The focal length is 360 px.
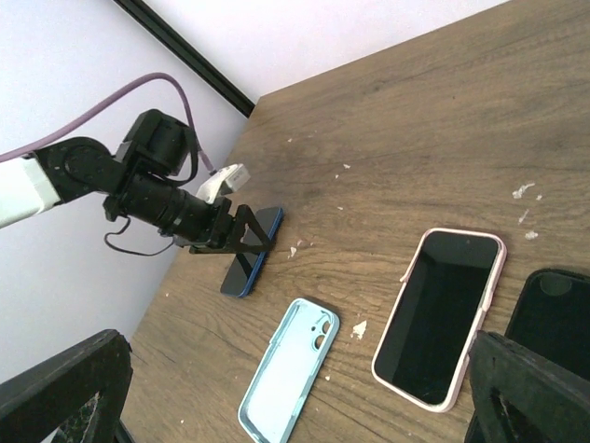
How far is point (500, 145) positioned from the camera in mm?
360

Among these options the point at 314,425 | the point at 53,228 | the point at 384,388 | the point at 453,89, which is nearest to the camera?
the point at 384,388

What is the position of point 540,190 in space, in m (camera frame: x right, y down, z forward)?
(0.211, -0.027, 0.311)

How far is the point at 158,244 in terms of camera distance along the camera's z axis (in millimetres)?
792

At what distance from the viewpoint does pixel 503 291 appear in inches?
11.48

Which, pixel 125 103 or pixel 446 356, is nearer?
pixel 446 356

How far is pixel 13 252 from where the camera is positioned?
0.627m

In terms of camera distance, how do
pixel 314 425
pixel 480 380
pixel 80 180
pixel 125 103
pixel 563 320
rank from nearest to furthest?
pixel 480 380 → pixel 563 320 → pixel 314 425 → pixel 80 180 → pixel 125 103

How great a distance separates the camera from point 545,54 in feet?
1.239

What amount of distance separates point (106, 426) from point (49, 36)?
792 millimetres

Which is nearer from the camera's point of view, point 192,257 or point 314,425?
point 314,425

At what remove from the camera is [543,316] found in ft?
0.836

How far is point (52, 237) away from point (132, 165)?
1.228 feet

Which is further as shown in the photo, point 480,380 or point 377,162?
point 377,162

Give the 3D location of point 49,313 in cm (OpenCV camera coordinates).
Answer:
(-45.4, 17.1, 66.5)

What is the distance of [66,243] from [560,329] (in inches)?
29.54

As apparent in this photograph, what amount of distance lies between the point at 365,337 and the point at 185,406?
0.955 ft

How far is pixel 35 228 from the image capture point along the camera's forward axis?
2.122 ft

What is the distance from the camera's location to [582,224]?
277 millimetres

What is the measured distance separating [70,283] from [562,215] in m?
0.763

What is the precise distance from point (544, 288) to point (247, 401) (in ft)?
1.054

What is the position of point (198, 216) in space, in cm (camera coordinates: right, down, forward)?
(-12.1, -0.6, 45.9)

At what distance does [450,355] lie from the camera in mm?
283
